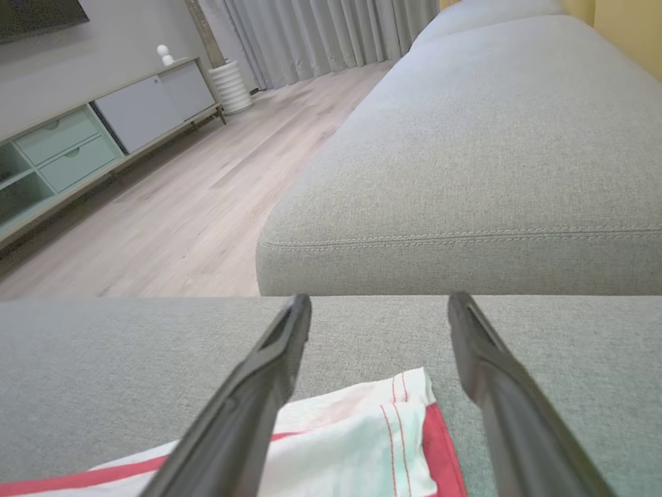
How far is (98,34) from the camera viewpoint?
2.433 meters

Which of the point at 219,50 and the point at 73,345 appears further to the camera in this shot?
the point at 219,50

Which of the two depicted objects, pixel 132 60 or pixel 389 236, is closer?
pixel 389 236

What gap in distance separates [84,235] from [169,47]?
184.0 cm

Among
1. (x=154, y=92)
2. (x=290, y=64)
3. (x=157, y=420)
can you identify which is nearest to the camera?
(x=157, y=420)

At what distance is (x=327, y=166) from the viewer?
0.506m

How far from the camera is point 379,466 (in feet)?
0.437

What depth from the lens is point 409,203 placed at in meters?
0.360

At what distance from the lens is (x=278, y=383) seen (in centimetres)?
8.0

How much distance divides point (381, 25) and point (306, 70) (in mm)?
834

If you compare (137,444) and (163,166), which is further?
(163,166)

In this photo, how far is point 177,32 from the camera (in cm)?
296.0

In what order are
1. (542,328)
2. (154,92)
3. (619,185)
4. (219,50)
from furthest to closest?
(219,50), (154,92), (619,185), (542,328)

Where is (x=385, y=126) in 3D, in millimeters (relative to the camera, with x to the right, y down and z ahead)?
(86, -188, 536)

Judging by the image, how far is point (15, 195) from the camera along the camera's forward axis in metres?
1.887

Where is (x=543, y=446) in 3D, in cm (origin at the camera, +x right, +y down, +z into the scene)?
(3.8, 3.5, 5.3)

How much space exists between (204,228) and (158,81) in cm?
151.2

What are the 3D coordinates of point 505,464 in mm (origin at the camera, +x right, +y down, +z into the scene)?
(33, 41, 58)

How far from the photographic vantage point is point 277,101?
9.971 feet

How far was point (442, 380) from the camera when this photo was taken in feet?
0.524

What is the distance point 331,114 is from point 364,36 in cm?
145.3

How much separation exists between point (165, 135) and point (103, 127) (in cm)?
38.0

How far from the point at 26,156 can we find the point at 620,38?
235.7cm
